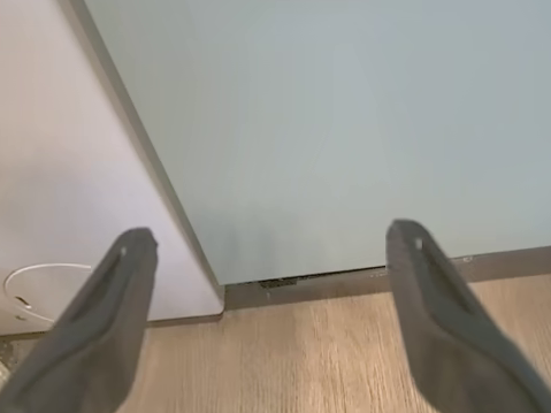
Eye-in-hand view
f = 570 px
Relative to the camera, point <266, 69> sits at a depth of 0.277 meters.
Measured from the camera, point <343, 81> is 0.286 meters away.
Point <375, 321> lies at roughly 0.508 meters from the camera.
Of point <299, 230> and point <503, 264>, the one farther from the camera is point <503, 264>.
